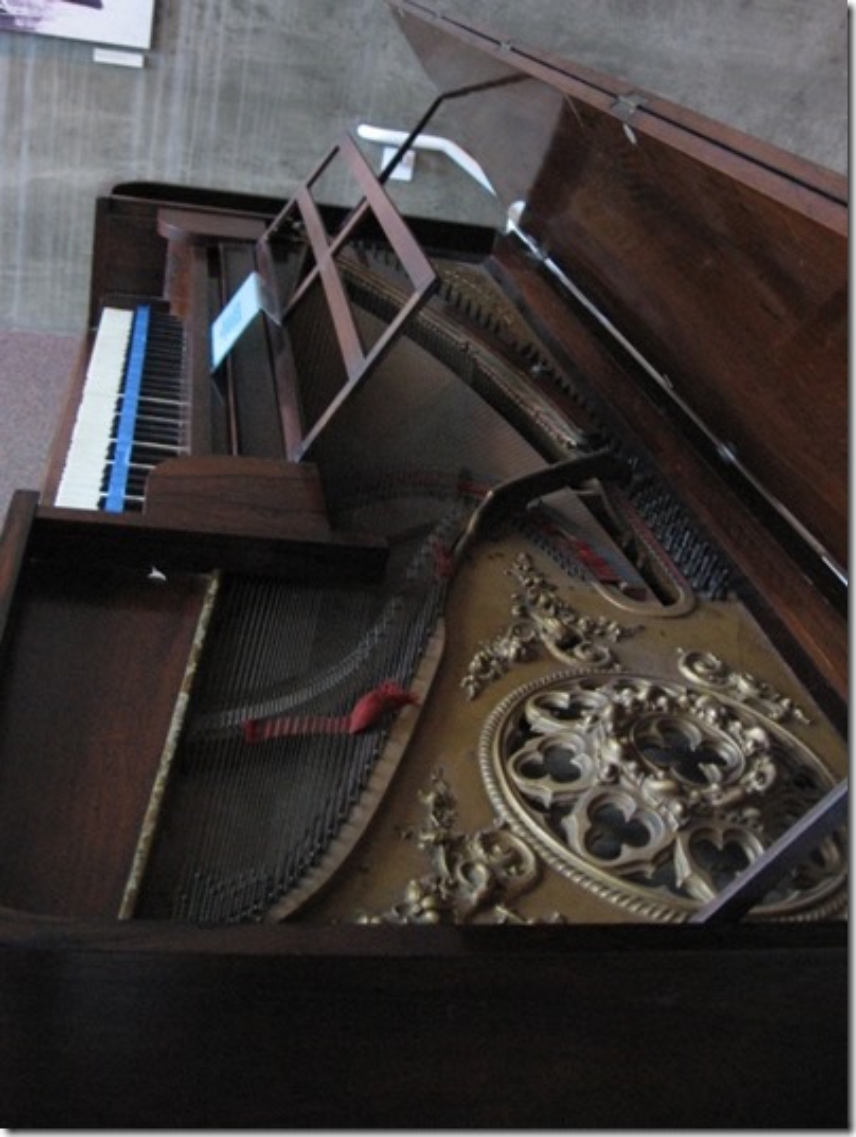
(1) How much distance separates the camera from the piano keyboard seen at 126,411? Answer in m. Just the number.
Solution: 4.18
